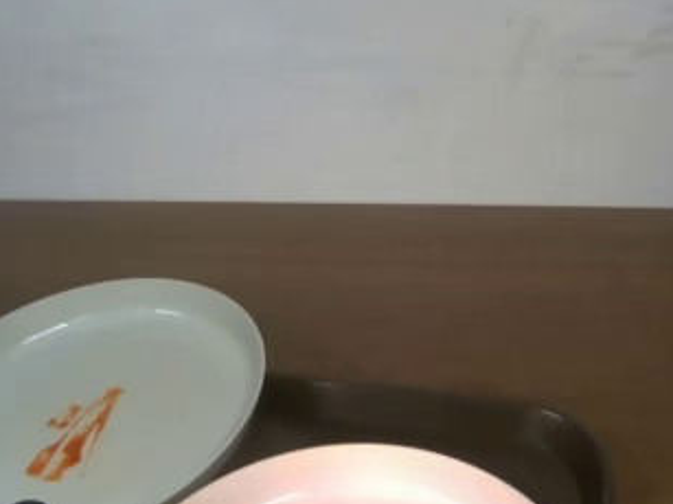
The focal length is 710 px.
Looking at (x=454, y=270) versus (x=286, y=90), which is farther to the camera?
(x=286, y=90)

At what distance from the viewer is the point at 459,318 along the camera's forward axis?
45.9cm

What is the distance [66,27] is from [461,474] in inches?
20.29

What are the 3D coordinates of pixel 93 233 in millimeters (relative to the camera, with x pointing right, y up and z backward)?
(-207, 15, -629)

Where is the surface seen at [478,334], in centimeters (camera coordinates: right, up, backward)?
(9.0, -5.2, -44.2)

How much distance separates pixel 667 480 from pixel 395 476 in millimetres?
129

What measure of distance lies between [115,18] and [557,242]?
408 mm

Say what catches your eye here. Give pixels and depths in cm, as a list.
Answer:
- back plate (75,434): 37.1 cm

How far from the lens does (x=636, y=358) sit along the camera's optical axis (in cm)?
40.6

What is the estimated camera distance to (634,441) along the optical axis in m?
0.344

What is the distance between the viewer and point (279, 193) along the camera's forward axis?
0.656m

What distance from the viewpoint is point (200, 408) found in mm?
374

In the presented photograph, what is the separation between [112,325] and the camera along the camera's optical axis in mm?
434

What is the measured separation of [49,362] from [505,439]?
25.9 cm

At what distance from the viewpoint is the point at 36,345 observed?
425 millimetres

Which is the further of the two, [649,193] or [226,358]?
[649,193]

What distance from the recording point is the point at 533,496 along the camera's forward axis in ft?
1.032

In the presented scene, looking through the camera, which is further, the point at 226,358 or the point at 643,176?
the point at 643,176
